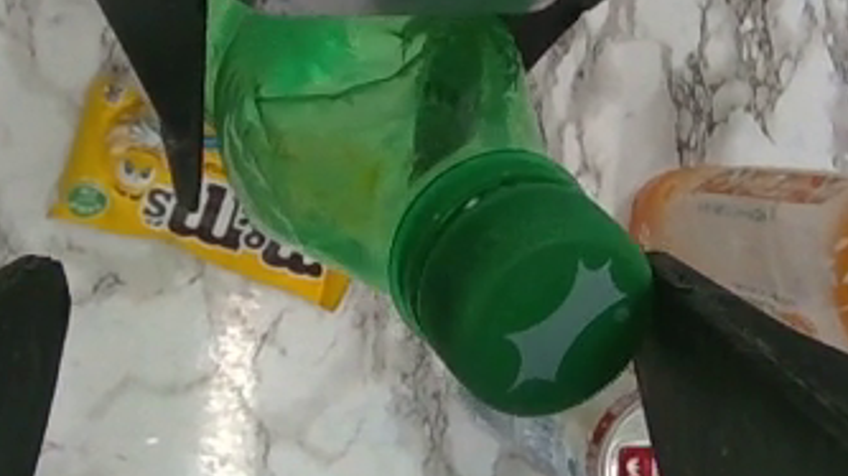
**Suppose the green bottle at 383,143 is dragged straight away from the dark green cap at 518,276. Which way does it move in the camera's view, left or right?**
left

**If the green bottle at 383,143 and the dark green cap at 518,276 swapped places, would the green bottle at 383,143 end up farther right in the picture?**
yes

